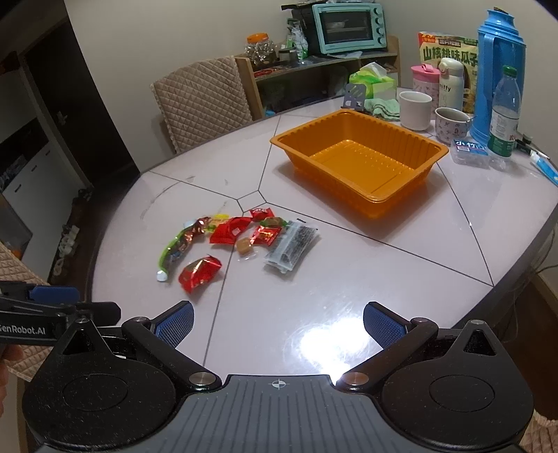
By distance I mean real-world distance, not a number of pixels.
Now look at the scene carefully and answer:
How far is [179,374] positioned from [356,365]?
248 millimetres

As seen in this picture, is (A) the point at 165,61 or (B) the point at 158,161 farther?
(B) the point at 158,161

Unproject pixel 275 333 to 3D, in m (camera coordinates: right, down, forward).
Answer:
(-0.004, 0.112, 0.301)

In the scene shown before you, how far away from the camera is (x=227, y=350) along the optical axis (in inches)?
11.69

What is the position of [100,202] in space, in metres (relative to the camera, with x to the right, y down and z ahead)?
(-1.862, -0.393, 2.243)

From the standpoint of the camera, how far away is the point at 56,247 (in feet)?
5.82

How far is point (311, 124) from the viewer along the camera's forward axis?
506 millimetres

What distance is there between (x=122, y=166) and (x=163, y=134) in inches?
66.01

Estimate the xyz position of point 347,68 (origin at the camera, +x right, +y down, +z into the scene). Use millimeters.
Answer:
(377, -943, 1164)

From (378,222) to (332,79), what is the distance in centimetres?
132.9

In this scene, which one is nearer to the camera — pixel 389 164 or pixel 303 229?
pixel 303 229

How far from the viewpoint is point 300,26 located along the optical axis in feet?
3.44

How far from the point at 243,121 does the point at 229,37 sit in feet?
1.76

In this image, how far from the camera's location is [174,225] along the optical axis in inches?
18.94

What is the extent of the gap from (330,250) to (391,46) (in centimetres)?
148.5

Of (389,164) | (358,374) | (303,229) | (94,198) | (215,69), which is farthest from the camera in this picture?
(94,198)

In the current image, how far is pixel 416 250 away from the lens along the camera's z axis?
0.33 meters

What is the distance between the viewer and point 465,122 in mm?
416

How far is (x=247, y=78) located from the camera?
1035 mm

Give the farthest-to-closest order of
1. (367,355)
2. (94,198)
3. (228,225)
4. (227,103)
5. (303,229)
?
(94,198) → (227,103) → (228,225) → (303,229) → (367,355)

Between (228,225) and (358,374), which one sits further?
(228,225)

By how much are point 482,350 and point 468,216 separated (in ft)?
1.24

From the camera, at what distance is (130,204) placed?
589mm
